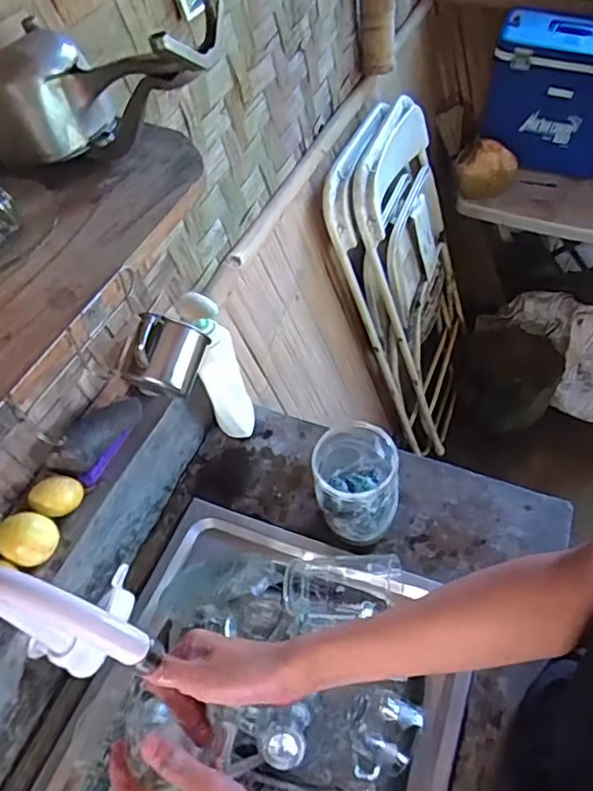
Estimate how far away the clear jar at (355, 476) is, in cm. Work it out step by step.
Edge pixels: (356, 422), (357, 546)
Real size ≈ 15.5 cm
Size in the image = √((357 − 356)² + (546 − 422)²) = 124 px
Focal length ≈ 590 px
Depth = focal length × real size ÷ size in the image = 590 × 15.5 ÷ 124 = 73.8 cm
